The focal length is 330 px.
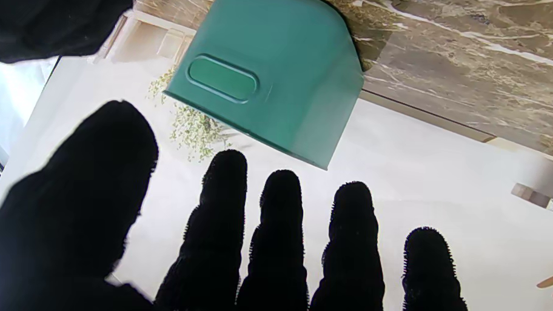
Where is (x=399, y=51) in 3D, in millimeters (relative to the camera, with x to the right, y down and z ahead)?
(128, -108, 355)

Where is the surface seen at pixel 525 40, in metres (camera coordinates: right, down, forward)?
(0.173, -0.080, 0.240)

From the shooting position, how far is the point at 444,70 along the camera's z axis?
34.9 centimetres

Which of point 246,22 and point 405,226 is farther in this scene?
point 405,226

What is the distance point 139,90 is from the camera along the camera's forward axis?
88.6 cm

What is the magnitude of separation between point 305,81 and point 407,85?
0.196 meters

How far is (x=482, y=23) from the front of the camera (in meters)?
0.244

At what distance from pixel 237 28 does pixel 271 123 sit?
10.3 centimetres

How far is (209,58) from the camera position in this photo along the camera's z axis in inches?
12.57

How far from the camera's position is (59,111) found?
3.339ft

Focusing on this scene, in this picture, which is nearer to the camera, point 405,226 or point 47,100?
point 405,226

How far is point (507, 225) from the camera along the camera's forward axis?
20.70 inches

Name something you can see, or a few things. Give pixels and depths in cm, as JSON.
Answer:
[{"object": "container", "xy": [273, 68], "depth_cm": 30.4}]

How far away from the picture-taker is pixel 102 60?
3.219 feet

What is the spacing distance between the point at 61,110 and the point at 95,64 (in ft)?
0.618

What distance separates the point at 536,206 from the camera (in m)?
0.516

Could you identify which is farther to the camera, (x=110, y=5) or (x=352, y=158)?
(x=352, y=158)

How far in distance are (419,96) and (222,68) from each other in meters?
0.293
